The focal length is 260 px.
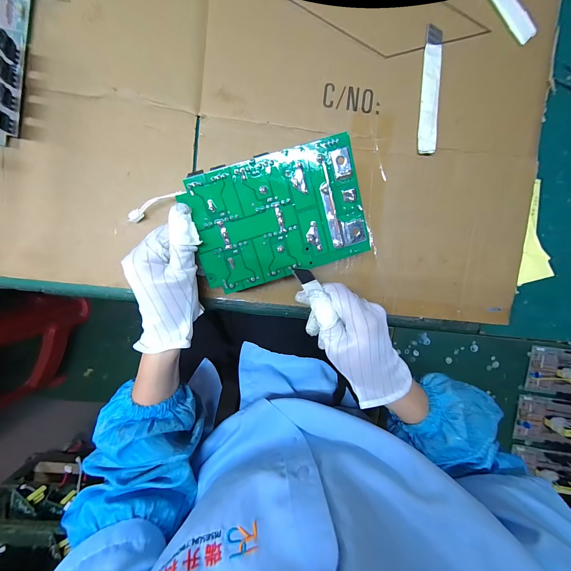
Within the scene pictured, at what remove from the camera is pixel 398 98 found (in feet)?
0.974

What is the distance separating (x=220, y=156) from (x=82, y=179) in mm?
152

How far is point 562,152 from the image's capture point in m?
0.325

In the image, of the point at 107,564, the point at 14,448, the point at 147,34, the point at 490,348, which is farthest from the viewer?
the point at 14,448

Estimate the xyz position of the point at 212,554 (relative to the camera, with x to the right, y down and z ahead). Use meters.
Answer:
(-0.052, 0.192, 0.186)

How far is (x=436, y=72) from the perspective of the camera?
29.2 centimetres

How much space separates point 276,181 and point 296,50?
168 mm

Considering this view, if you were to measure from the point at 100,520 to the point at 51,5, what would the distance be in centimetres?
51.5

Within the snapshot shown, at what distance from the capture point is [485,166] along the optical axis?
307 mm

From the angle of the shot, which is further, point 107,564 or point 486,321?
point 486,321

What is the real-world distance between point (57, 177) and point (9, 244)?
0.089m

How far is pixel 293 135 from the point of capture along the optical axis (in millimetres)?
295

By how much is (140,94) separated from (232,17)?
13.0 cm

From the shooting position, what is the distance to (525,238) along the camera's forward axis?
1.050ft

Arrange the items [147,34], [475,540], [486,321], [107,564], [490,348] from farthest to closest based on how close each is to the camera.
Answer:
[490,348] > [486,321] > [147,34] > [107,564] > [475,540]

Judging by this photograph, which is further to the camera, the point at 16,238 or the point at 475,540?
the point at 16,238

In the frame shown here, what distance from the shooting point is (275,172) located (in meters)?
0.238

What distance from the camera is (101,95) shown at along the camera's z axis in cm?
27.7

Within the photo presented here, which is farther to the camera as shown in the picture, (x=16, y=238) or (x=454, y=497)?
(x=16, y=238)

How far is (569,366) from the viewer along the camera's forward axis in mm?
597

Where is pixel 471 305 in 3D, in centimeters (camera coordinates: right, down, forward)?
(23.1, 2.5, 32.5)

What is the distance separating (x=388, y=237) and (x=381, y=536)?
0.270 meters

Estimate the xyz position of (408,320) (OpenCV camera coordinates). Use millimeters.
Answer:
(154, 44, 327)
